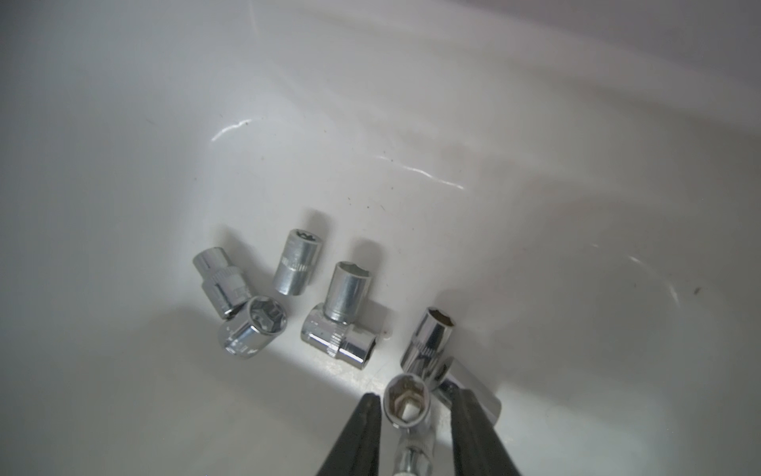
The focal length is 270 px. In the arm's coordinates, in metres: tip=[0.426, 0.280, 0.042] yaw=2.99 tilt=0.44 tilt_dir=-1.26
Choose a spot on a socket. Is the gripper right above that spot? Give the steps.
Socket: pixel (408, 406)
Spot straight below the gripper: (406, 399)
Gap right in the picture ≈ 0.000 m
Gap up in the picture ≈ -0.002 m
Picture right, in the arm's axes = (cos(yaw), sin(yaw)) = (cos(2.99), sin(2.99)) = (-0.989, 0.151)
Picture up, in the arm's axes = (-sin(yaw), cos(yaw)) = (-0.151, -0.989)
Move = gap right · picture right + gap up · picture up = 0.000 · (-0.989, 0.151) + (-0.002) · (-0.151, -0.989) = (0.000, 0.002) m
Target = tip + move = (0.426, 0.280) + (0.000, 0.002) = (0.426, 0.282) m
Length of the move = √(0.000² + 0.002²) = 0.002 m
Lined up (within 0.02 m)? 0.002 < 0.02, so yes
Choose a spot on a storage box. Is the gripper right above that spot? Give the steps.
Storage box: pixel (412, 102)
Spot straight below the gripper: (406, 399)
Gap right in the picture ≈ -0.001 m
Gap up in the picture ≈ 0.102 m
Picture right, in the arm's axes = (cos(yaw), sin(yaw)) = (cos(2.99), sin(2.99)) = (-0.989, 0.151)
Picture up, in the arm's axes = (-sin(yaw), cos(yaw)) = (-0.151, -0.989)
Move = gap right · picture right + gap up · picture up = -0.001 · (-0.989, 0.151) + 0.102 · (-0.151, -0.989) = (-0.014, -0.101) m
Target = tip + move = (0.426, 0.280) + (-0.014, -0.101) = (0.412, 0.179) m
Length of the move = √((-0.014)² + (-0.101)²) = 0.102 m
Lined up (within 0.02 m)? 0.102 ≥ 0.02, so no
